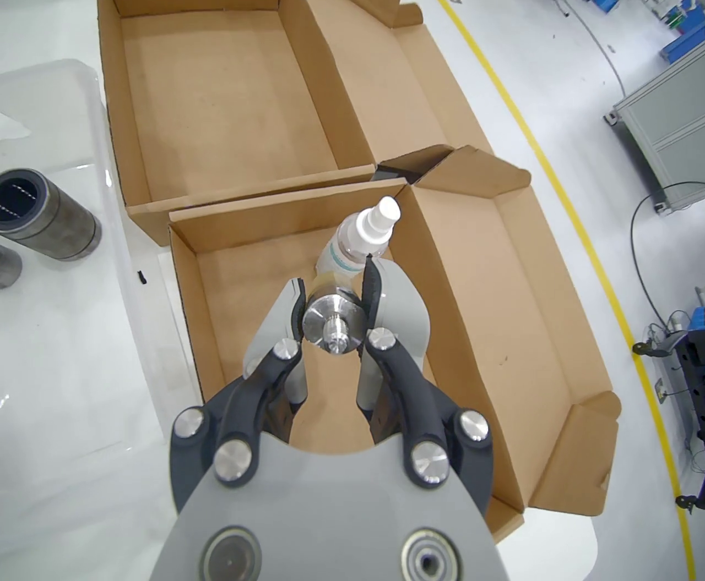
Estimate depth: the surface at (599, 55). Approx. 2329 mm
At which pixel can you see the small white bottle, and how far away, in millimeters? (354, 241), 182 mm
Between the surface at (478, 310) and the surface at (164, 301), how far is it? Approx. 299 mm
